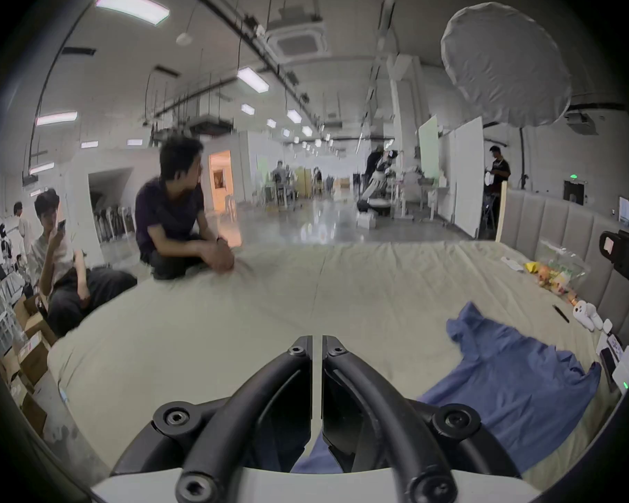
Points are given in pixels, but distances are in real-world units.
measured distance the point at <404, 115> to the point at <226, 182> - 20.6 feet
measured distance the point at <342, 158> to the point at <211, 333> - 22.9 feet
measured distance the point at <186, 174> to the point at <484, 252> - 4.7 feet
the point at <226, 182> depth from viewpoint - 21.2 feet
measured depth of the point at <186, 174> - 2.2 feet
